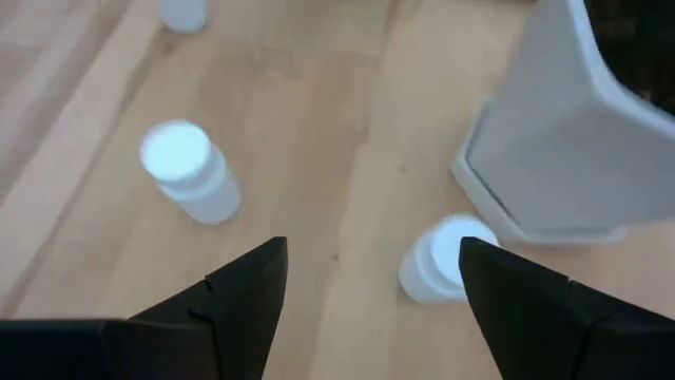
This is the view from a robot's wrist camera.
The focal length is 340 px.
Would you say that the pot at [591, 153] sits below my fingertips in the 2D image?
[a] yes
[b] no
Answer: b
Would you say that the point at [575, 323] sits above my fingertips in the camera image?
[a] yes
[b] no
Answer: b
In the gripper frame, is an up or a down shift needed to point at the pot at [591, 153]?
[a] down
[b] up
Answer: b
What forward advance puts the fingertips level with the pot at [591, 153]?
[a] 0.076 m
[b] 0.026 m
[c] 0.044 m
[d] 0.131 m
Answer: c
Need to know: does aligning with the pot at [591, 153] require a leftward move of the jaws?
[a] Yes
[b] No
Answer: b
